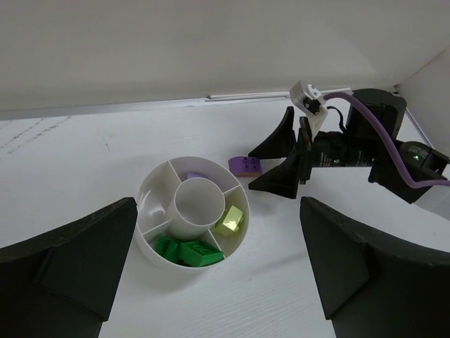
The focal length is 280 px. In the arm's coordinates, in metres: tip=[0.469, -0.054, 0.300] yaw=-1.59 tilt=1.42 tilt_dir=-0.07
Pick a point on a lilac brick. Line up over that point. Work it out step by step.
Lilac brick: pixel (241, 165)
Where the gripper would land: (157, 281)
Error right in the image ≈ 0.121 m
Error up in the image ≈ 0.198 m
Image right, in the arm's axes = (cos(yaw), sin(yaw)) = (cos(-1.59), sin(-1.59)) = (-0.019, -1.000)
Image up, in the arm's axes = (-sin(yaw), cos(yaw)) = (1.000, -0.019)
Move = error right × image right + error up × image up = 0.121 × (-0.019, -1.000) + 0.198 × (1.000, -0.019) = (0.196, -0.125) m
New position = tip + move = (0.469, -0.054) + (0.196, -0.125) = (0.665, -0.179) m
Distance to move = √(0.196² + (-0.125)²) = 0.232 m
Lined up before moving (within 0.02 m)? 0.232 ≥ 0.02, so no
